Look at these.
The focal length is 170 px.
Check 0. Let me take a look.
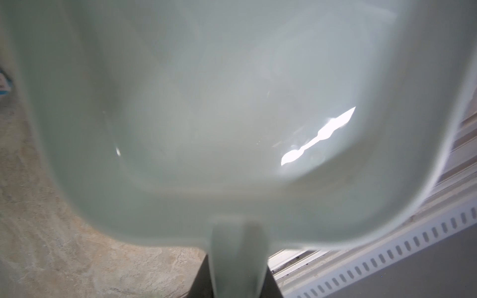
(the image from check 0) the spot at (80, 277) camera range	8.5 inches.
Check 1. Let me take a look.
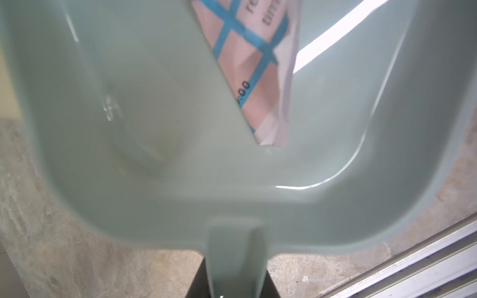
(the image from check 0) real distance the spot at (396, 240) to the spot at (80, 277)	15.9 inches.
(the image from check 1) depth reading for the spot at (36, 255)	10.8 inches.
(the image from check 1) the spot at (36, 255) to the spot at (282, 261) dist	16.7 inches.
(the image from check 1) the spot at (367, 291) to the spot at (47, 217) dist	18.9 inches.
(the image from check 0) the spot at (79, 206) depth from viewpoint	6.5 inches.
